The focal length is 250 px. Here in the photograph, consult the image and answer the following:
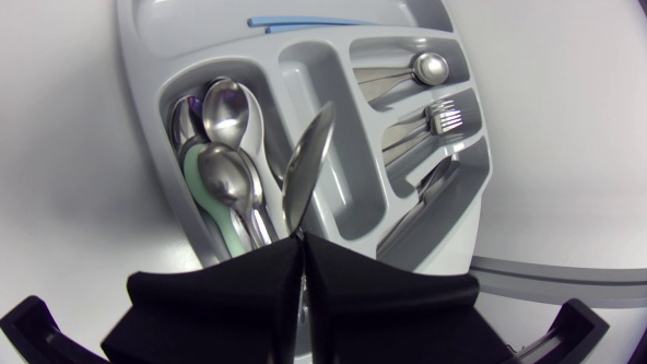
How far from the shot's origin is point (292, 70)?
15.0 cm

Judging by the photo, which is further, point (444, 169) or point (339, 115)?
point (444, 169)

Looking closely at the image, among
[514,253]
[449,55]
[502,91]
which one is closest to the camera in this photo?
[449,55]

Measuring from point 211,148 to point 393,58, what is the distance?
22.0 centimetres

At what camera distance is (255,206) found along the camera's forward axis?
0.140 metres

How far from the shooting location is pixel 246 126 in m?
0.131

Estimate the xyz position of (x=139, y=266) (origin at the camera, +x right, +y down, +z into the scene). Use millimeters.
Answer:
(-105, 50, 109)

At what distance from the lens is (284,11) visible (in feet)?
0.539

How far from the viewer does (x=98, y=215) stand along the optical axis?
0.095 meters

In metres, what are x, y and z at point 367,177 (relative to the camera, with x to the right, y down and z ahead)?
(0.030, -0.003, 0.169)

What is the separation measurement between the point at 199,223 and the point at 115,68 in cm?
10.7

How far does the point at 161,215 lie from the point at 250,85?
9.0 cm

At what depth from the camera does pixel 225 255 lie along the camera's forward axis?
5.03 inches

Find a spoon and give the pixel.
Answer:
(308, 157)

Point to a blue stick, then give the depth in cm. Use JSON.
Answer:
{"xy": [285, 21], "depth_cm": 16.0}

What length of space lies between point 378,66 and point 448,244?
0.882 ft

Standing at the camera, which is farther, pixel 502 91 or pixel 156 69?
pixel 502 91

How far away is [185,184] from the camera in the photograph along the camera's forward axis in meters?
0.104

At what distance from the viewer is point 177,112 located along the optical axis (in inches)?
4.32
